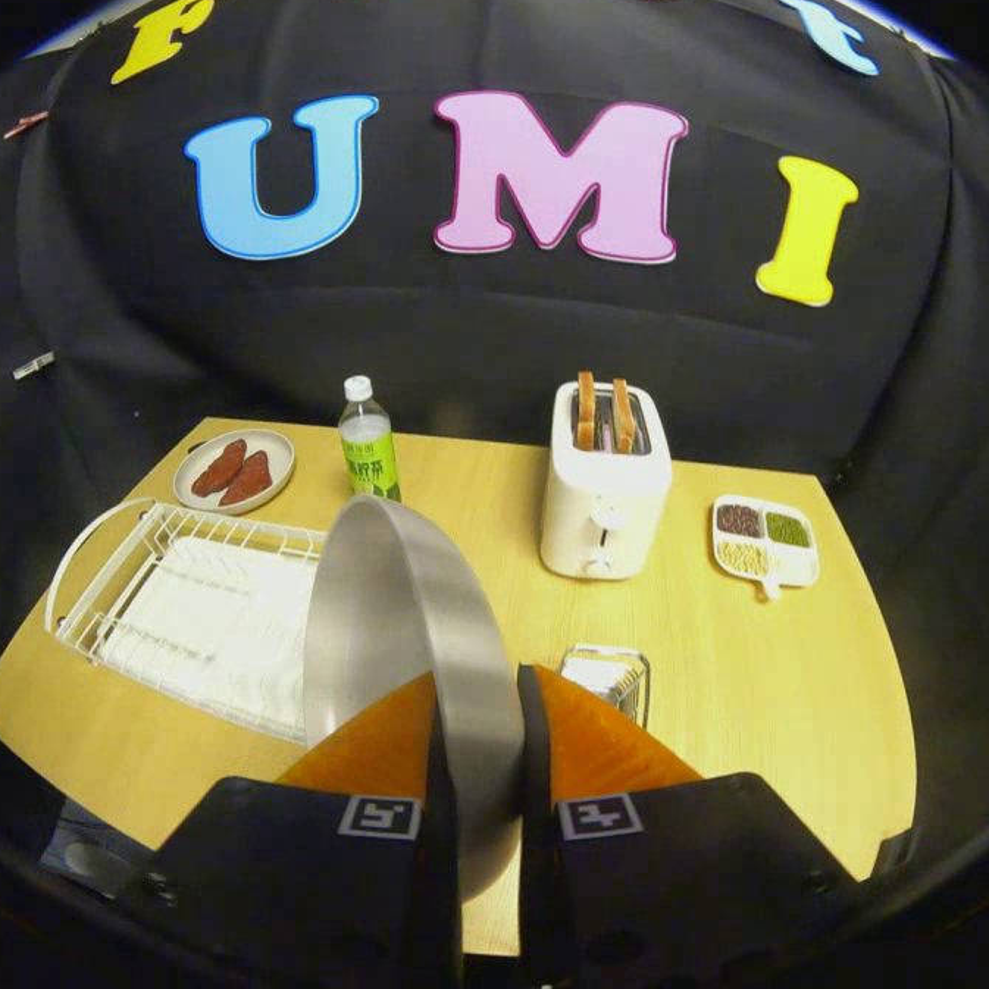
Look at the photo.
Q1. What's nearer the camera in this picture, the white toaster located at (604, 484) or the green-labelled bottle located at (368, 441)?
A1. white toaster

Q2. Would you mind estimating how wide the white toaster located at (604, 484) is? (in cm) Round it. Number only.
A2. 12

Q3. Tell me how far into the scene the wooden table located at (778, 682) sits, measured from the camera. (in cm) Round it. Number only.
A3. 39

